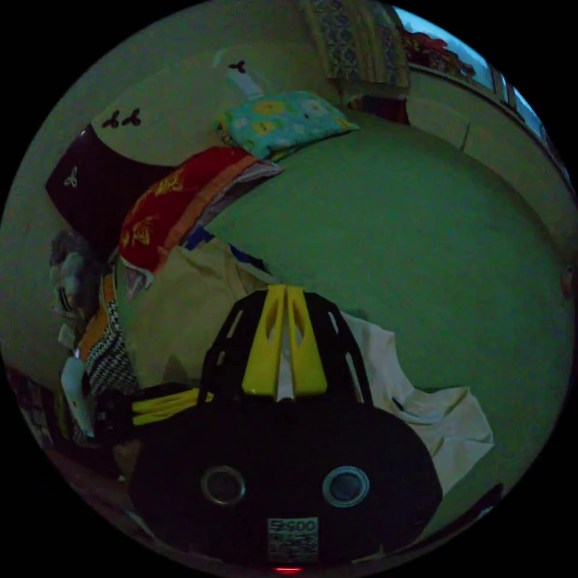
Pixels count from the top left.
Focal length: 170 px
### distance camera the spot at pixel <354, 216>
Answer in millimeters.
442 millimeters.

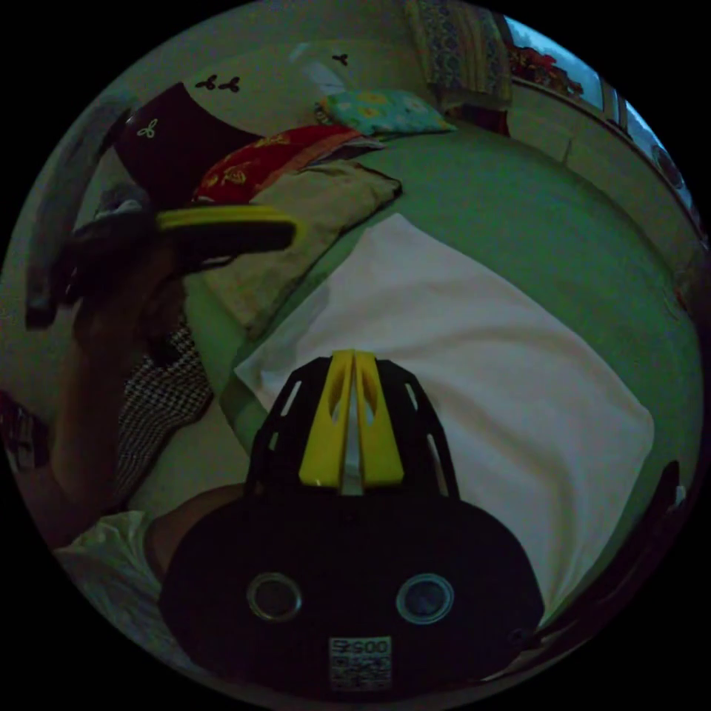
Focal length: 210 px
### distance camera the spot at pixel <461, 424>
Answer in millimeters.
239 millimeters.

